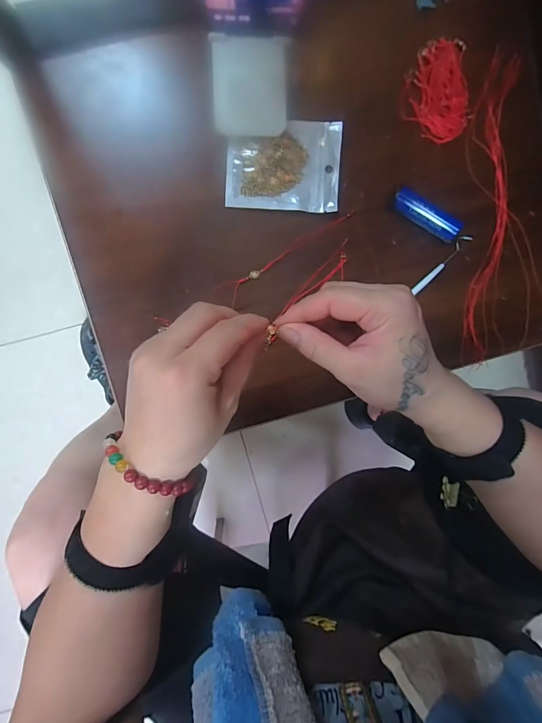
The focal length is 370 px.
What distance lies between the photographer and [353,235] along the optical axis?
363mm

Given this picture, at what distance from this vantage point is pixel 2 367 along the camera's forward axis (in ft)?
2.38

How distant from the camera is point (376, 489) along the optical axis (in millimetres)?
460

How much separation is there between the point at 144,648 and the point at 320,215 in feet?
1.28

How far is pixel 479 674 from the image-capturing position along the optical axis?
24.4 centimetres

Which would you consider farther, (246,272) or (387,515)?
(387,515)

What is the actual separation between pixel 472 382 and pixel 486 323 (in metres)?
0.57

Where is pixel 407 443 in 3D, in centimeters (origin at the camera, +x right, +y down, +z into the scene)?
(11.2, 6.8, 30.4)

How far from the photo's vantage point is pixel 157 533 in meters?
0.25

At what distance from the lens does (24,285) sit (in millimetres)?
747

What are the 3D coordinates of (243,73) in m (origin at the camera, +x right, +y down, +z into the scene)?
(-0.025, -0.261, 0.332)

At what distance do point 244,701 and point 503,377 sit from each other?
0.83 metres

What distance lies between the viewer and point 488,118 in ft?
1.18

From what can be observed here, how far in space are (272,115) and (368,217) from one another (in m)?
0.13

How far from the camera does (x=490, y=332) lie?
0.38 metres

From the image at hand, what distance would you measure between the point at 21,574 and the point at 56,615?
0.07 meters

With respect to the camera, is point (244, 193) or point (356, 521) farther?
point (356, 521)

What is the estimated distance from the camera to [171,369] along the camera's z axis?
202 mm

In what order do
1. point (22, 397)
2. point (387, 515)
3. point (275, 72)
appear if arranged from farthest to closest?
1. point (22, 397)
2. point (387, 515)
3. point (275, 72)

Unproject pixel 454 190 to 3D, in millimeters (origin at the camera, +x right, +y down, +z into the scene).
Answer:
(183, -170, 365)

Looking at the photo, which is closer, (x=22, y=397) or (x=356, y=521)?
(x=356, y=521)

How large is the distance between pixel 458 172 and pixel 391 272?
0.12 meters

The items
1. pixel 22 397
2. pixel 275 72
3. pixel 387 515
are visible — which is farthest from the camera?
pixel 22 397
